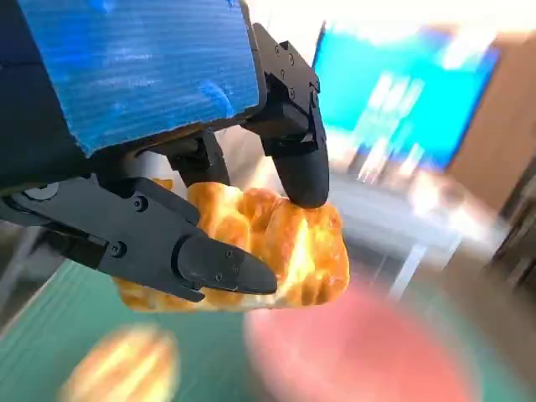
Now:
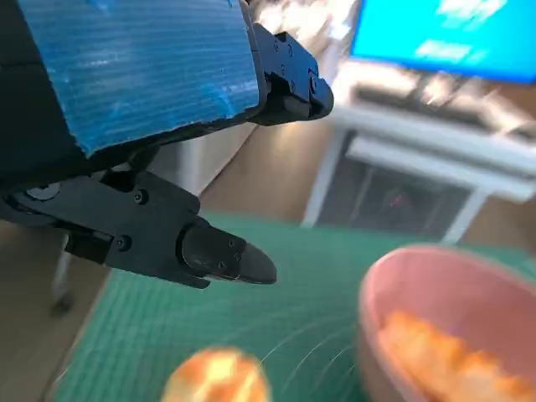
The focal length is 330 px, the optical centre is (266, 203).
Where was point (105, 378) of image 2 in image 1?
[18, 372]
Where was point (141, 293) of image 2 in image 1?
[70, 305]
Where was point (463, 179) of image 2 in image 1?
[394, 244]
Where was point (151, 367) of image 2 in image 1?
[65, 365]
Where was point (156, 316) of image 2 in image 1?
[80, 324]
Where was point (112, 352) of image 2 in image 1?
[30, 350]
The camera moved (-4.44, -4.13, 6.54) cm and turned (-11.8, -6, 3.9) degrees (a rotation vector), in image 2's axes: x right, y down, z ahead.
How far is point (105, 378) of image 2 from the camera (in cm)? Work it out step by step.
Same point in image 1: (18, 372)
Lens distortion: small
Corrected for the turn = (18, 372) rotated by (11.8, 6, -3.9) degrees = (93, 298)
Shift in y = 298 − 378 = -80 px
Pixels from centre = 298 − 203 = 95 px
Depth = (focal length × move down − pixels from centre × move ahead) ÷ shift = (330 × (-4.13) − 95 × 6.54) ÷ (-80) = (-1362.9 − 621.3) ÷ (-80) = -1984.2 ÷ (-80) = 24.8 cm
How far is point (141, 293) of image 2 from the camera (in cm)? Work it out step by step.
Same point in image 1: (70, 305)
Lens distortion: small
Corrected for the turn = (70, 305) rotated by (11.8, 6, -3.9) degrees = (126, 241)
Shift in y = 241 − 293 = -52 px
Pixels from centre = 241 − 203 = 38 px
Depth = (focal length × move down − pixels from centre × move ahead) ÷ shift = (330 × (-4.13) − 38 × 6.54) ÷ (-52) = (-1362.9 − 248.52) ÷ (-52) = -1611.42 ÷ (-52) = 31.0 cm
